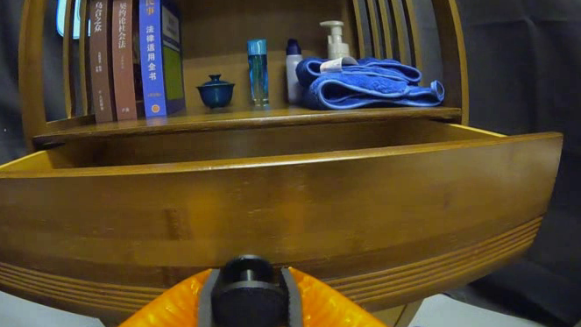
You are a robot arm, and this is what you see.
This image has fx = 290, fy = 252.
The drawer at (247, 211) has a depth from the camera of 13.7 cm.
From the viewpoint, the point at (290, 16) is farther than the point at (391, 4) by approximately 15.7 cm.
In the depth comparison of the point at (258, 315) and the point at (459, 93), the closer one is the point at (258, 315).
The image puts the point at (103, 225) at a depth of 12.7 cm.
The estimated depth of the point at (127, 272) from the camera is 13.5 cm.
The image puts the point at (335, 265) at a depth of 15.3 cm.
Straight-line distance, the point at (127, 272) to the drawer at (247, 211): 8.5 cm.
The actual distance between the point at (459, 93) and the point at (290, 16) is close to 42.9 cm.
